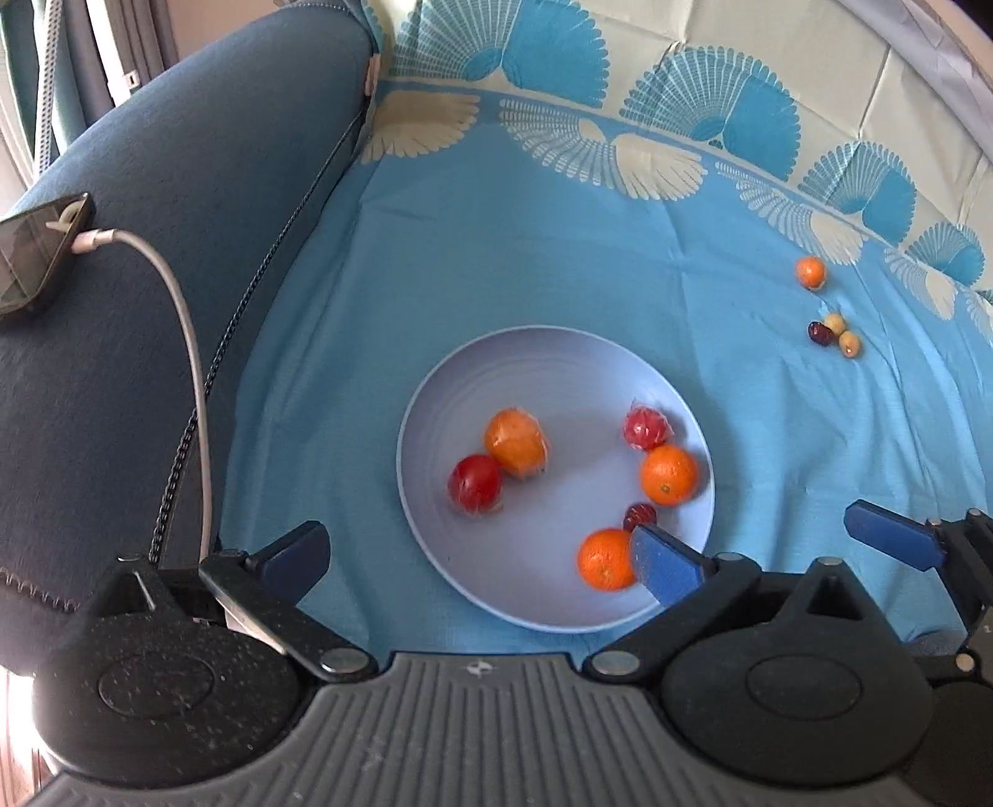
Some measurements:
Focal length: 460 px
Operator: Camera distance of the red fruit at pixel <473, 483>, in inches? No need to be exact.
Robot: 10 in
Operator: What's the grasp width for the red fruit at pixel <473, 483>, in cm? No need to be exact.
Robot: 3 cm
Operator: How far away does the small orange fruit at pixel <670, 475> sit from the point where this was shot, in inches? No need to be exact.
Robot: 10 in
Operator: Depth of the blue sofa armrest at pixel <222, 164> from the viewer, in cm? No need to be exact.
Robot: 23 cm
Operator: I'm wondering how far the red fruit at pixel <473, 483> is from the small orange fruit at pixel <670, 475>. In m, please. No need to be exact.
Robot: 0.12 m
